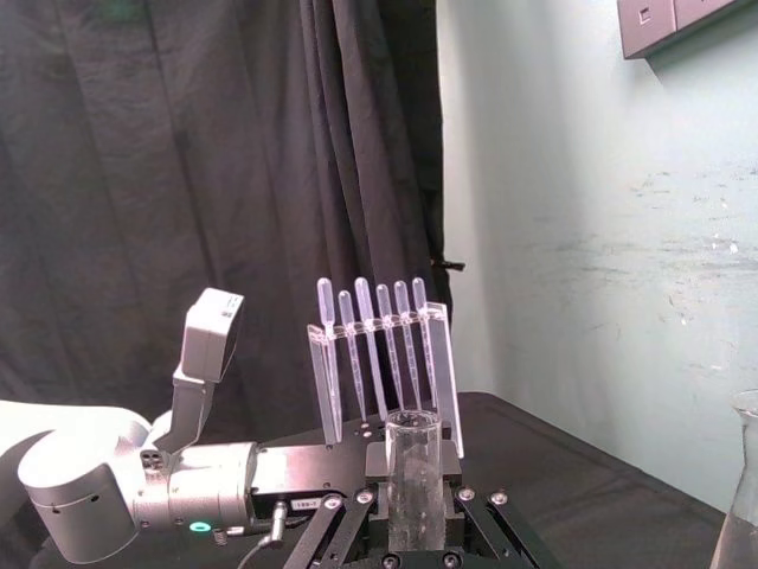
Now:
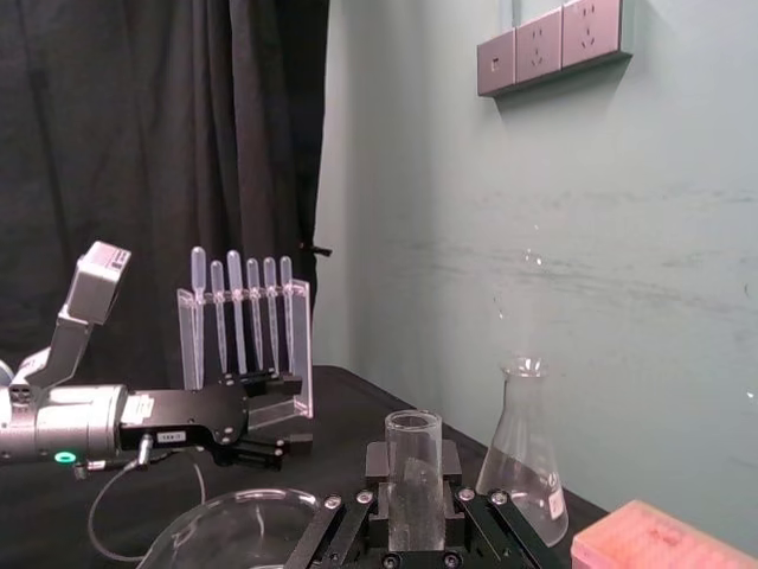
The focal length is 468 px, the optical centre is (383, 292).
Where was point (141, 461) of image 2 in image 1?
[275, 537]
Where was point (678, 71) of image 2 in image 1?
out of view
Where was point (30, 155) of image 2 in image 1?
[180, 210]
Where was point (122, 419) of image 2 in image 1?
[254, 483]
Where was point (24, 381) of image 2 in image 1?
[152, 446]
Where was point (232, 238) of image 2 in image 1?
[361, 264]
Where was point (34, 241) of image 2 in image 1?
[189, 286]
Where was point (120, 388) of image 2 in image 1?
[250, 446]
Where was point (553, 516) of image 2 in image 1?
out of view
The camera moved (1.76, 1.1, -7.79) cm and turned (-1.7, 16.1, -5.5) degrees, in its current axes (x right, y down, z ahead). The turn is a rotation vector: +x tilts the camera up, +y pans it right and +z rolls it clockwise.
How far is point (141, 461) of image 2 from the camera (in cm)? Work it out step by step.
In image 1: (275, 537)
Lens distortion: small
With the camera's turn undone = (275, 537) rotated by (1.7, -16.1, 5.5) degrees = (100, 529)
Shift in y = 529 - 461 = 68 px
Pixels from centre = 529 - 292 = 237 px
Depth = (focal length * move down - pixels from centre * move ahead) / shift = (468 * 1.1 - 237 * (-7.79)) / 68 = (514.8 - (-1846.23)) / 68 = 2361.03 / 68 = 34.7 cm
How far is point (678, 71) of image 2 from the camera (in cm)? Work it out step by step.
In image 1: out of view, so can't triangulate
Depth ~ 60.2 cm
